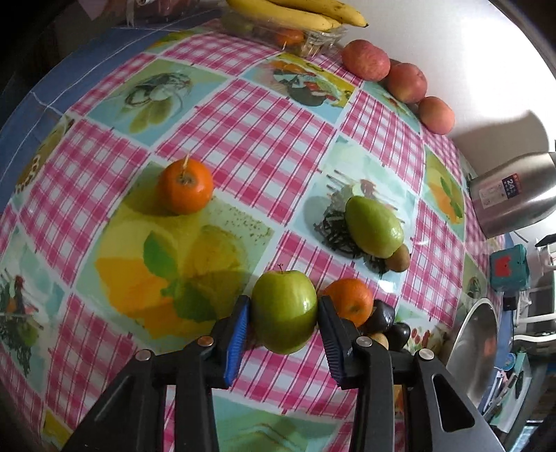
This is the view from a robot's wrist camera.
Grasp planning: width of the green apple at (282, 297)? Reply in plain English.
Probably around 3.5 cm.
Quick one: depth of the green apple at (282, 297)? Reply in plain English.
10.1 cm, roughly.
